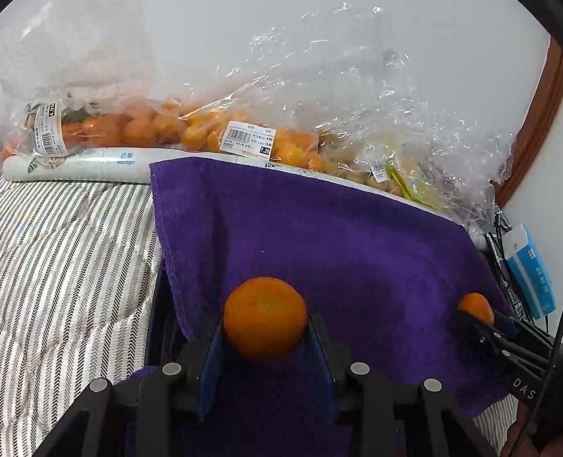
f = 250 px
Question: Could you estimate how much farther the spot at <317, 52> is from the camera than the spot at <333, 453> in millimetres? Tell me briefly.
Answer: The spot at <317, 52> is 144mm farther back.

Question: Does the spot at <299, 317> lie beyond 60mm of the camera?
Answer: Yes.

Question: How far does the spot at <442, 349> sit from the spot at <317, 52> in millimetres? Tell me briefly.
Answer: I get 324mm.

